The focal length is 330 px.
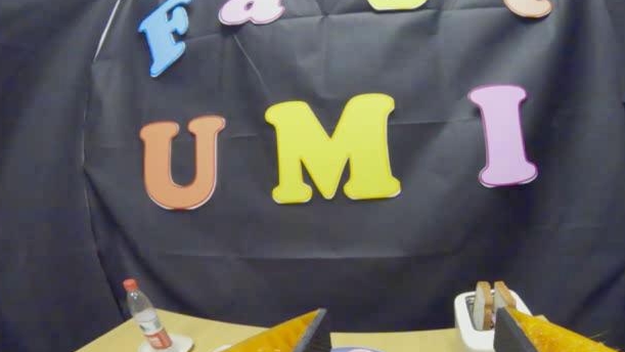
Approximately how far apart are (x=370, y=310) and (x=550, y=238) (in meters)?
0.52

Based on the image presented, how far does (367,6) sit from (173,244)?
0.97 metres

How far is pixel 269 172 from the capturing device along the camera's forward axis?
0.86 m

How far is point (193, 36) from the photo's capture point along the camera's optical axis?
938 mm

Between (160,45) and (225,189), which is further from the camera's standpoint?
(160,45)

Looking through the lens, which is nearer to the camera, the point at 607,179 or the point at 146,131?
the point at 607,179

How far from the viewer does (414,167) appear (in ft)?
2.54

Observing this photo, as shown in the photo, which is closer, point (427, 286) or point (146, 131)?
point (427, 286)

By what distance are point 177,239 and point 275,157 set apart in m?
0.42

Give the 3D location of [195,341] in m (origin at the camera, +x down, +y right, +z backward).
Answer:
(0.452, -0.332, -0.685)

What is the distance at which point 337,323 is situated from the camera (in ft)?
2.65

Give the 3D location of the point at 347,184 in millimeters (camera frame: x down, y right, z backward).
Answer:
(24, 85, -811)

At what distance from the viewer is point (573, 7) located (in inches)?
23.56

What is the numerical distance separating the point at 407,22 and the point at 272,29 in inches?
15.29

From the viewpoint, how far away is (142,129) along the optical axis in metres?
0.96

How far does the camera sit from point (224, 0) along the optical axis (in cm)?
92.9

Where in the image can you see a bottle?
[146,316]

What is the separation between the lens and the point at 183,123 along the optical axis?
3.024ft
